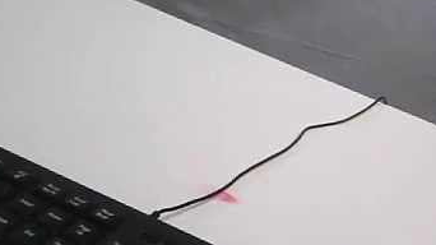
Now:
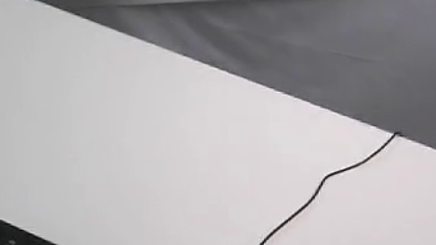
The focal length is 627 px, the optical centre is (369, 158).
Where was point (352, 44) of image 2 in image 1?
[329, 37]
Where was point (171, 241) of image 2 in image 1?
[133, 166]
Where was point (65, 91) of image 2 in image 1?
[23, 20]
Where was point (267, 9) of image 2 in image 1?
out of view
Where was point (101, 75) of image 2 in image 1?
[64, 12]
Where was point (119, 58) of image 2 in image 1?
[85, 0]
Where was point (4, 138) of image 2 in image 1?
out of view
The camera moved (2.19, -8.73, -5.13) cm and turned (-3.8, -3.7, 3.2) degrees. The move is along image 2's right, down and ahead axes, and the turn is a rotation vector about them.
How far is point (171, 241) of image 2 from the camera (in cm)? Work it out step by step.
In image 1: (133, 166)
Lens distortion: small
With the camera's turn undone = (133, 166) rotated by (3.8, 3.7, -3.2) degrees = (178, 136)
Parallax in y = 136 − 241 = -105 px
Pixels from centre = 136 − 158 = -22 px
Depth = (focal length × move down − pixels from centre × move ahead) ÷ parallax = (627 × (-8.73) − (-22) × (-5.13)) ÷ (-105) = (-5473.71 − 112.86) ÷ (-105) = -5586.57 ÷ (-105) = 53.2 cm
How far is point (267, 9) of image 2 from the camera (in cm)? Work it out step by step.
In image 1: out of view, so can't triangulate
Depth ≈ 133.0 cm
